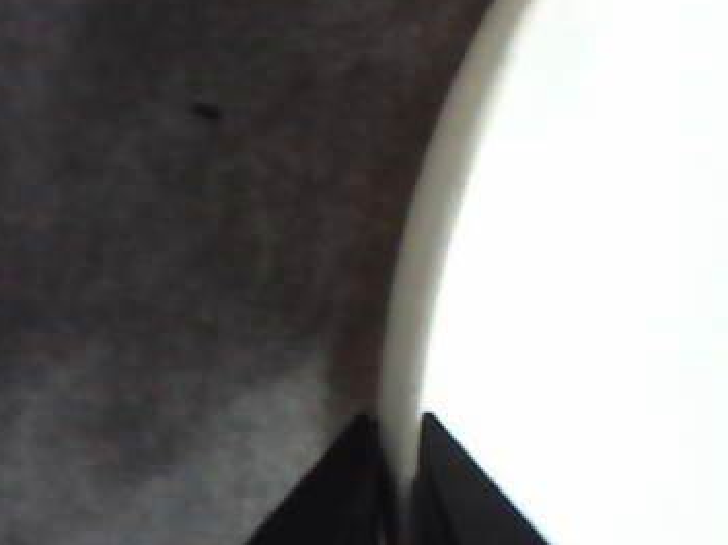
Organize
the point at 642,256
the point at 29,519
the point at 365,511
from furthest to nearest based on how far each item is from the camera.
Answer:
the point at 642,256, the point at 29,519, the point at 365,511

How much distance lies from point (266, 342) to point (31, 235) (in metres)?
0.04

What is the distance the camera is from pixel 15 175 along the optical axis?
0.369 ft

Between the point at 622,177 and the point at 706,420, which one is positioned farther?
the point at 706,420

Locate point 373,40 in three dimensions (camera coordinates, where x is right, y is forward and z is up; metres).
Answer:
(0.001, 0.133, 0.034)

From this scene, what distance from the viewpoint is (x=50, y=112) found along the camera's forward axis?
0.11 metres

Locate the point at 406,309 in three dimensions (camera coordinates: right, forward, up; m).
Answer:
(0.006, 0.135, -0.005)

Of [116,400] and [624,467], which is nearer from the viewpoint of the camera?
[116,400]

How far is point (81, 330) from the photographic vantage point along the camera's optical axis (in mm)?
122

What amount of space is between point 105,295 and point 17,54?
3.2 centimetres

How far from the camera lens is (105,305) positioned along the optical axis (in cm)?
12.3

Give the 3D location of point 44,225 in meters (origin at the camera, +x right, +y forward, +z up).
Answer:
(-0.039, 0.116, 0.006)

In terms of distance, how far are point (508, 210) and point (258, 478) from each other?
55 mm

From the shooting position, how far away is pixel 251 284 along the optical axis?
13.4 centimetres

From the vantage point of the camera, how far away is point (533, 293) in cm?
14.2

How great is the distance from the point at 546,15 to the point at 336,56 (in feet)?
0.10

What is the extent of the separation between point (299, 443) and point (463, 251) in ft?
0.13

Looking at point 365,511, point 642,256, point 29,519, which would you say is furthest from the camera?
point 642,256

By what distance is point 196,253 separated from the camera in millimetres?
128

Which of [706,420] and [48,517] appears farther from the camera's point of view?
[706,420]

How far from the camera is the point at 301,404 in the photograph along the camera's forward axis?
0.14 meters

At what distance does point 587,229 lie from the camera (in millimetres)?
145

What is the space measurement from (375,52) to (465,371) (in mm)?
48
